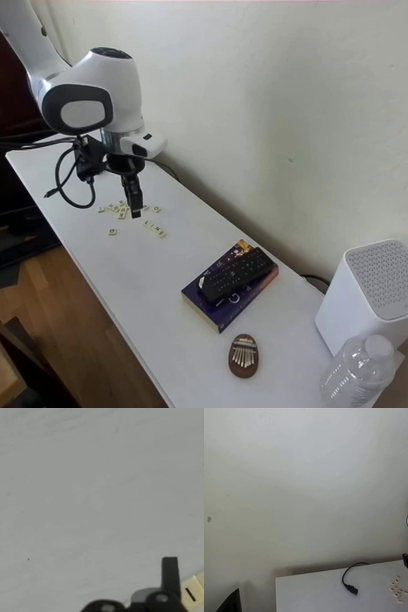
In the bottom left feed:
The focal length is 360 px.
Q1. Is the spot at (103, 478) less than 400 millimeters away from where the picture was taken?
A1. yes

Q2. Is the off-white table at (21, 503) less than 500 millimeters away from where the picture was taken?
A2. yes

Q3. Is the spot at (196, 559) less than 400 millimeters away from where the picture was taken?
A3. yes

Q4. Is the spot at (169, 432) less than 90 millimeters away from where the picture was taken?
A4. no

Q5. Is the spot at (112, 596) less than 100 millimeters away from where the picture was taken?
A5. no

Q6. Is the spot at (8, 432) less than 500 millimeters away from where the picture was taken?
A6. yes

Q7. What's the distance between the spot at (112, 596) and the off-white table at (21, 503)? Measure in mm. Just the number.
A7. 84

